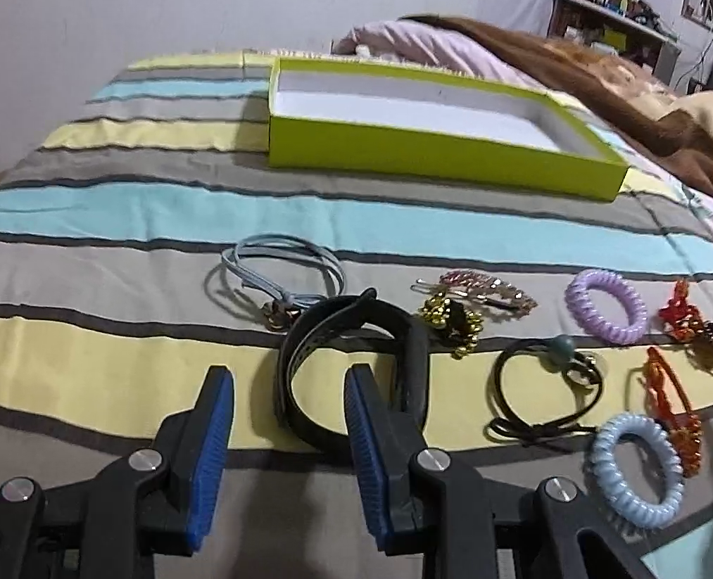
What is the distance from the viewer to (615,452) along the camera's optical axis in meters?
0.150

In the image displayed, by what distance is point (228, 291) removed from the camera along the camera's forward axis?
181mm

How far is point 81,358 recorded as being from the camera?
0.142m

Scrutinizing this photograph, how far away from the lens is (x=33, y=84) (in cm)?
85.6

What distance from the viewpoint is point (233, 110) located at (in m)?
0.319

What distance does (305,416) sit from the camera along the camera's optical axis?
0.136 metres

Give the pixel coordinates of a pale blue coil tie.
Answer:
(638, 468)

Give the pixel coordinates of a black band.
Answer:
(336, 366)

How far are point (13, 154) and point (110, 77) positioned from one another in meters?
0.383

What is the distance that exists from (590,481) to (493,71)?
0.643 m

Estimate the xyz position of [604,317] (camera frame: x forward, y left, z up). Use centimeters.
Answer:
(19.8, -12.9, -1.6)

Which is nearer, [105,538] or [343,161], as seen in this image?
[105,538]

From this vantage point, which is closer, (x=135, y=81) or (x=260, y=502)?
(x=260, y=502)

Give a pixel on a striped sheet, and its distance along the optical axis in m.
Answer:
(124, 219), 0.203 m

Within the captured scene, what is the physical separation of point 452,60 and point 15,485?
75.0cm

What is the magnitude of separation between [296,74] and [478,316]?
283 millimetres

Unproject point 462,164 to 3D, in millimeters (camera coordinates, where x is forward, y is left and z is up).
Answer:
(270, -71, 80)

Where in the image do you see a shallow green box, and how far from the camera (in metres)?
(434, 141), 0.256 metres

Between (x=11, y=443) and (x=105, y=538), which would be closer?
(x=105, y=538)

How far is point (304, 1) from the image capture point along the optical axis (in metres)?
1.194

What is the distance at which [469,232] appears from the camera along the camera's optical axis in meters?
0.240
